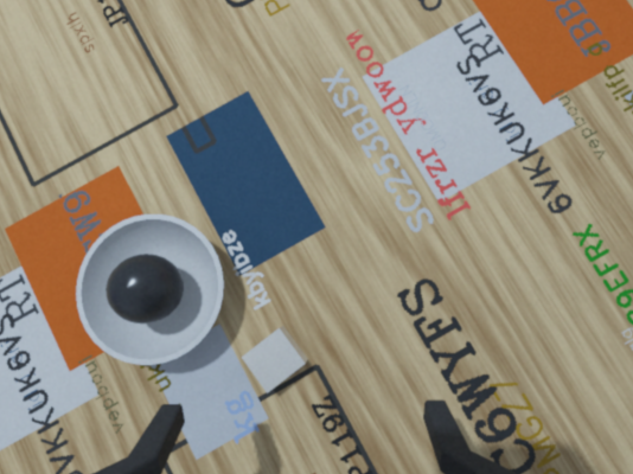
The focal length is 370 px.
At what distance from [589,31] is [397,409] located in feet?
0.895

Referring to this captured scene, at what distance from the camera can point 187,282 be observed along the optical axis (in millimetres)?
237

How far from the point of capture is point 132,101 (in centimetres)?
26.1

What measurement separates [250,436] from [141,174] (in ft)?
0.594

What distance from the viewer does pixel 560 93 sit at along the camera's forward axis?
0.777 feet

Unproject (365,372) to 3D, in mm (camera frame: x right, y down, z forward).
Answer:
(30, 83, 224)

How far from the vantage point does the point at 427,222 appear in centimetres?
23.3

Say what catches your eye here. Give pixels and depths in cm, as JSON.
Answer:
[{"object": "bowl", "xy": [176, 326], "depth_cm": 23.3}, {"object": "block", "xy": [275, 359], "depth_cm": 21.6}, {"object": "ball", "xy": [145, 288], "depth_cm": 20.0}]

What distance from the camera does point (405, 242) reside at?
233 millimetres

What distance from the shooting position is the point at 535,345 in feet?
0.715

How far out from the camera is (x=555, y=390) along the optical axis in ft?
0.700

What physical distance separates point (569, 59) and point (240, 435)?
0.317 metres

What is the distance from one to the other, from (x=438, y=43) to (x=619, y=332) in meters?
0.214

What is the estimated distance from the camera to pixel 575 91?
0.775ft

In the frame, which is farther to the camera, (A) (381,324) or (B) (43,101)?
(B) (43,101)

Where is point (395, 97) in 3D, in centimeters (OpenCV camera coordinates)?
(5.2, -9.1, 24.6)
